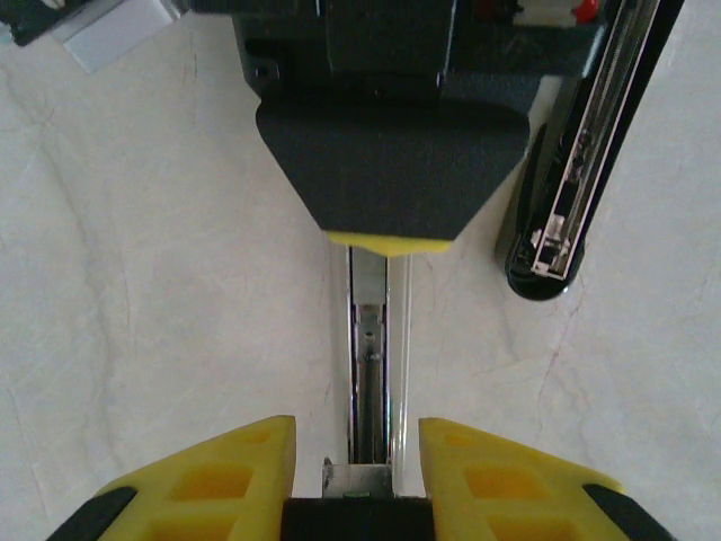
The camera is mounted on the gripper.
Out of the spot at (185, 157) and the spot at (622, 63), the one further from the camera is the spot at (185, 157).
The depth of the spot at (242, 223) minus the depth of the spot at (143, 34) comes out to 91 mm.
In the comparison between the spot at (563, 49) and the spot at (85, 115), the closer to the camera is the spot at (563, 49).
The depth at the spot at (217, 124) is 185 mm.
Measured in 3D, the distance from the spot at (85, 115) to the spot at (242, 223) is 80 mm.
